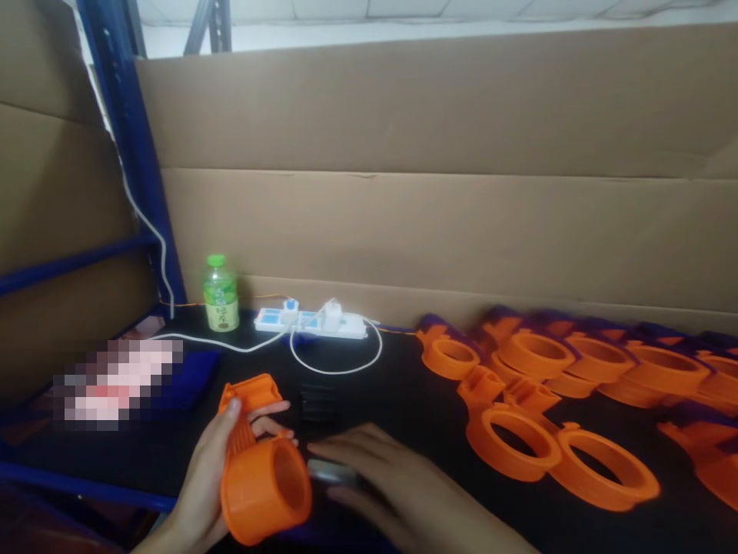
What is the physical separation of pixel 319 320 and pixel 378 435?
285 mm

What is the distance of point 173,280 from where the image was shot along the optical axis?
17.81 inches

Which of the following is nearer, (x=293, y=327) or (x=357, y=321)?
(x=293, y=327)

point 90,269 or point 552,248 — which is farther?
point 552,248

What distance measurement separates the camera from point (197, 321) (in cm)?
48.9

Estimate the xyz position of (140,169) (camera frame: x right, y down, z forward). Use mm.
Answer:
(-368, -235, 311)

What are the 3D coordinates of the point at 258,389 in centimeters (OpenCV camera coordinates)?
(-12.8, 17.7, 27.0)

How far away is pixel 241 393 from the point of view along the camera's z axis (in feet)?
0.88

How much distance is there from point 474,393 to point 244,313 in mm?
448

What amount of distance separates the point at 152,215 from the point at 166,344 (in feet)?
1.39

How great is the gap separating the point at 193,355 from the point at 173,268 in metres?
0.25

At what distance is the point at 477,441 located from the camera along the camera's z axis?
357mm

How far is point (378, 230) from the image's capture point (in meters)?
0.46

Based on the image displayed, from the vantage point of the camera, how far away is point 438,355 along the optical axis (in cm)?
48.5

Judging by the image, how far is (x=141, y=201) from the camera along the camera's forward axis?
0.33 m

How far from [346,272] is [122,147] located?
1.545ft

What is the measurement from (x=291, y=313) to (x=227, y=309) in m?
0.14

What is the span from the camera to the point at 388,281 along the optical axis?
1.714 feet

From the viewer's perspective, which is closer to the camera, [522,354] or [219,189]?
[219,189]

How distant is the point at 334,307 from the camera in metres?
0.49

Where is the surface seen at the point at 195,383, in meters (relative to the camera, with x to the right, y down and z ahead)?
(-0.248, 0.210, 0.309)
